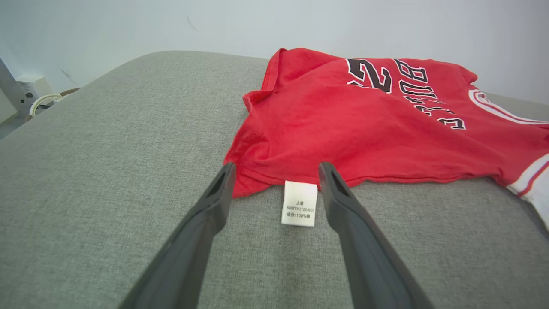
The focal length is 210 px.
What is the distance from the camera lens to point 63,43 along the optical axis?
22.06 inches

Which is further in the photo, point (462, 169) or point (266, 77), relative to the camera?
point (266, 77)

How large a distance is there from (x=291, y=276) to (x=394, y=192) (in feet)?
0.364

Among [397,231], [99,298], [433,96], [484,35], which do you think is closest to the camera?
[99,298]

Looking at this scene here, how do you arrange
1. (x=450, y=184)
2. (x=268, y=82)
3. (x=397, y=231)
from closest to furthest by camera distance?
1. (x=397, y=231)
2. (x=450, y=184)
3. (x=268, y=82)

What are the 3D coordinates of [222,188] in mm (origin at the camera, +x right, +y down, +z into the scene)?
(-22, 11, 89)

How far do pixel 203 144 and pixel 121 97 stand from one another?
0.481 feet

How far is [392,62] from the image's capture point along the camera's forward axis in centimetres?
30.2

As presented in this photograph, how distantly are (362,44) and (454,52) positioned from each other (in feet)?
0.803

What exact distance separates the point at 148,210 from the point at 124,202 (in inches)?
0.83

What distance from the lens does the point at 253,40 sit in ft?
1.774

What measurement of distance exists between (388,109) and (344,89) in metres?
0.051

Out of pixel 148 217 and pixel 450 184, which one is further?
pixel 450 184

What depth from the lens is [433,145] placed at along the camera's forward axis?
20.8cm

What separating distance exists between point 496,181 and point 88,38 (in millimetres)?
902

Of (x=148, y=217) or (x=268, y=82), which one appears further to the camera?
(x=268, y=82)

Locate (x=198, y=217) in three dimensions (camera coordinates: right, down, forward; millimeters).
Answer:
(-27, 20, 75)

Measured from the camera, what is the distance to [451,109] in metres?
0.275

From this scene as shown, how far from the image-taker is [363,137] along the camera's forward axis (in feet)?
0.633

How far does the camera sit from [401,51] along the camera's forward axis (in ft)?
1.733

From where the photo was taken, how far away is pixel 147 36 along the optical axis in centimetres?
54.5

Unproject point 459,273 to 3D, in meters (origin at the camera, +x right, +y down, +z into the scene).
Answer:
(0.130, 0.077, 0.138)

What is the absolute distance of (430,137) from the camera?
0.694 ft
